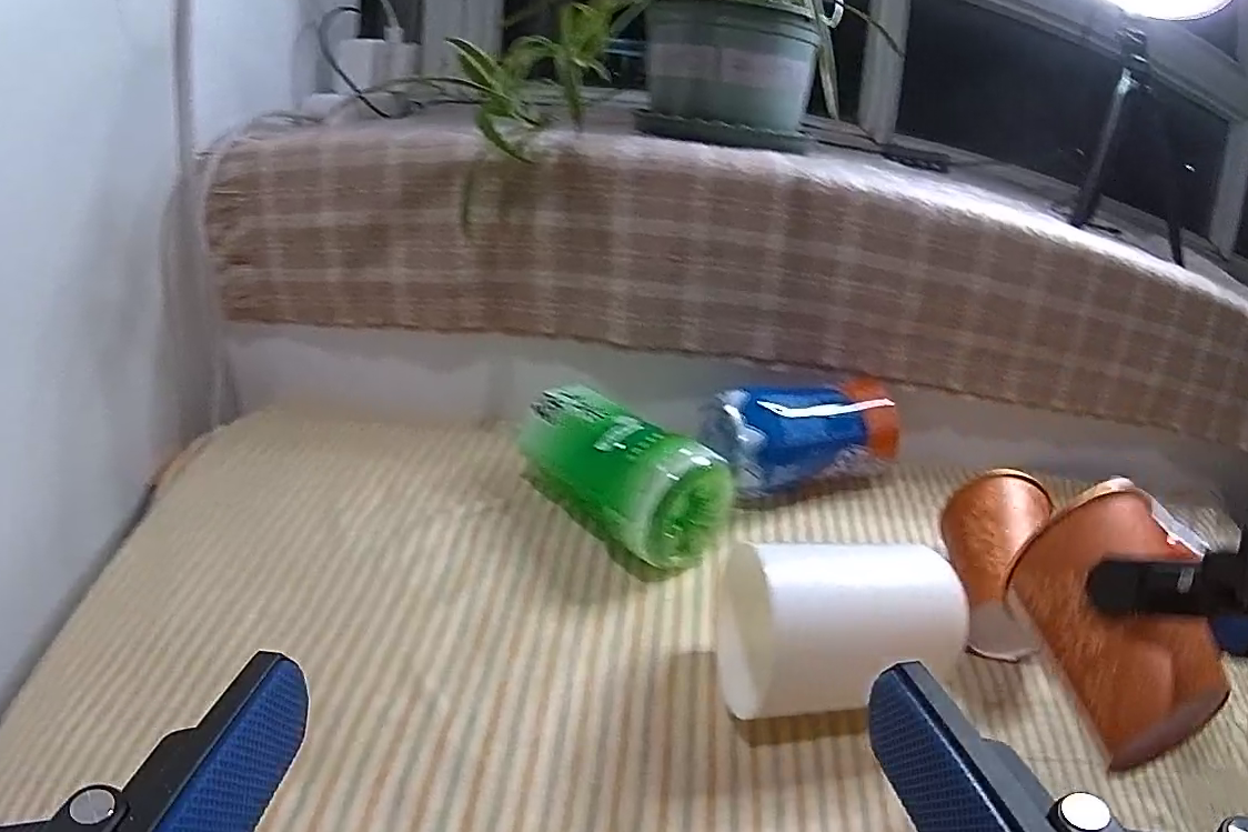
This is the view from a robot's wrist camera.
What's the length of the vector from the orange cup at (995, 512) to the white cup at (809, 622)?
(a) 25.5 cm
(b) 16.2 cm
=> (b) 16.2 cm
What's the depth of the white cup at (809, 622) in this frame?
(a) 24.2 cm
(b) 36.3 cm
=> (a) 24.2 cm
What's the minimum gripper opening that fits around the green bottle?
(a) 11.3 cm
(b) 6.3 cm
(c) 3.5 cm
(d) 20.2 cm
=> (b) 6.3 cm
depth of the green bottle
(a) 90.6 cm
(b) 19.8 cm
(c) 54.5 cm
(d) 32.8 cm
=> (d) 32.8 cm
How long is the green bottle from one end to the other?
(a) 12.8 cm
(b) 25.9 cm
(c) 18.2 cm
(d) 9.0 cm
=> (a) 12.8 cm
